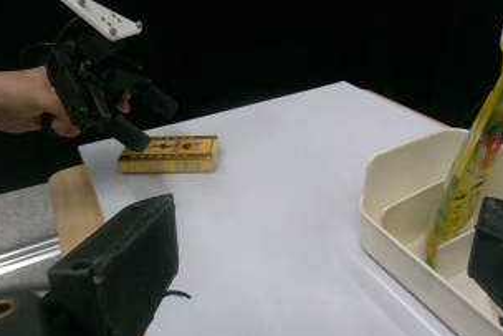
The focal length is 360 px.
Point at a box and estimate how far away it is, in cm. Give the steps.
Position in the image: (167, 154)
Endpoints: (121, 154), (215, 154)
Apparent size = 215 − 121 = 94 px
Physical size ≈ 12.2 cm
Depth = focal length × physical size / apparent size = 360 × 12.2 / 94 = 46.7 cm
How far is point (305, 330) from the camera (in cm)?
28.5
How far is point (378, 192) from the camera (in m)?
0.340
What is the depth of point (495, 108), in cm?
24.6
